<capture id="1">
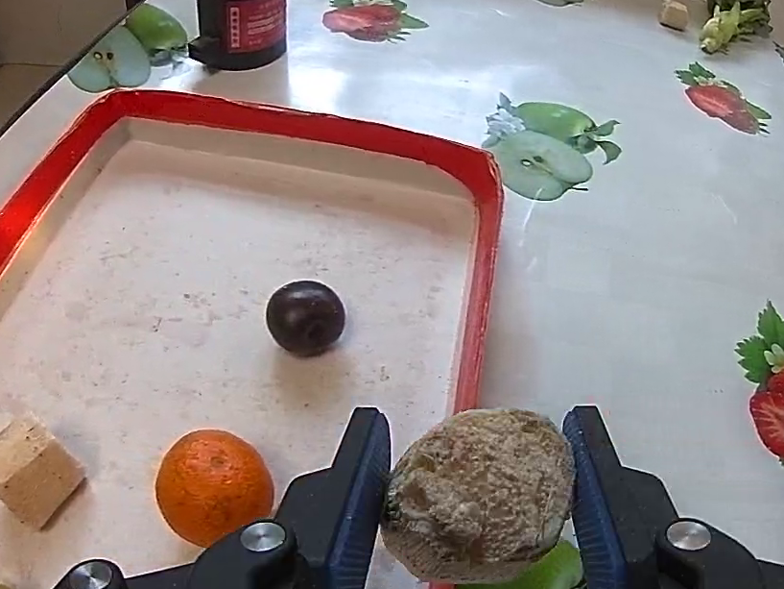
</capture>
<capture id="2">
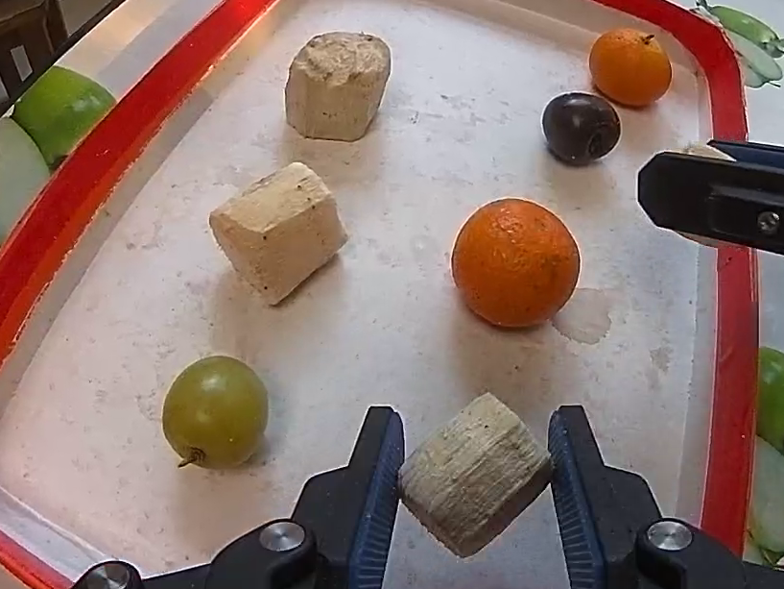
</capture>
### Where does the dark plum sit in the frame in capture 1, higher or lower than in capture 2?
Lower.

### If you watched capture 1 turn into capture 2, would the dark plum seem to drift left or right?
Right.

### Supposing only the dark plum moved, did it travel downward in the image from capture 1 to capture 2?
No.

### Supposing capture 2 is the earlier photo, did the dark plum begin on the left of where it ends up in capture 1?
No.

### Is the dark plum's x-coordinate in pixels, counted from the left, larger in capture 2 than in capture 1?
Yes.

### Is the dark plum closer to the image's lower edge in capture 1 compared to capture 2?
Yes.

